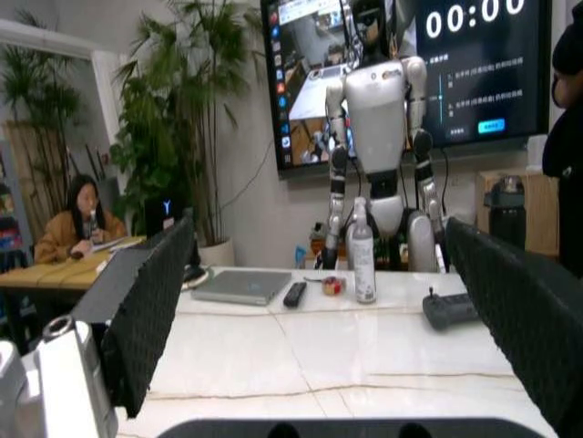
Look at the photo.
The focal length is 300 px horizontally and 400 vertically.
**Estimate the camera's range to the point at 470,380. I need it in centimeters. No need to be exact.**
The point at 470,380 sits about 52cm away.

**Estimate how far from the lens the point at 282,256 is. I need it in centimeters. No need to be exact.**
The depth is 304cm.

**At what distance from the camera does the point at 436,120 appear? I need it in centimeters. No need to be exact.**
The depth is 219cm.

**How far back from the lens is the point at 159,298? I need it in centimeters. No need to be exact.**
Roughly 9cm.

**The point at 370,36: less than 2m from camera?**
yep

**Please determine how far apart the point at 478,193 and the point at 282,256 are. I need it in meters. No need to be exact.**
I'd say 1.76m.

